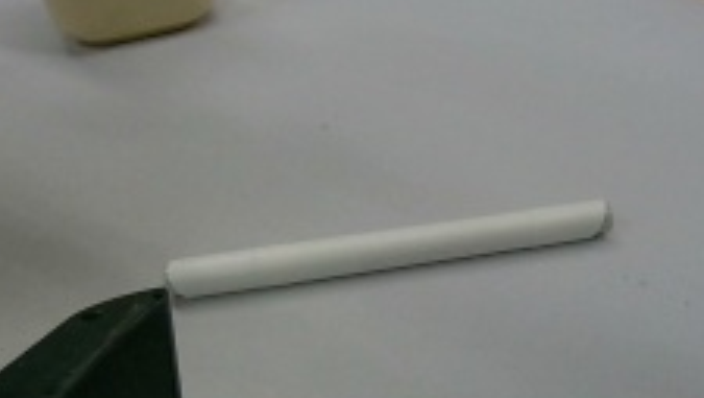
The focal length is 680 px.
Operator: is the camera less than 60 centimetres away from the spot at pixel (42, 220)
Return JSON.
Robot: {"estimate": true}
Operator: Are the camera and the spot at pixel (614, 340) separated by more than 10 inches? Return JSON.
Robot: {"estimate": false}
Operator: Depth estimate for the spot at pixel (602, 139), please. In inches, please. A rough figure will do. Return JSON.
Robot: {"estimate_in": 11}
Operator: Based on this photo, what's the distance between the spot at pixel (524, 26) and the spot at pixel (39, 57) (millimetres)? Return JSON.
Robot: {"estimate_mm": 248}
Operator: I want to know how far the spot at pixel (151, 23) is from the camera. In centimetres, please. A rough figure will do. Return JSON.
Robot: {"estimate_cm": 37}
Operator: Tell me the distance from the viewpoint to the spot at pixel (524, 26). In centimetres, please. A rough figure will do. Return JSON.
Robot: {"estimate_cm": 36}
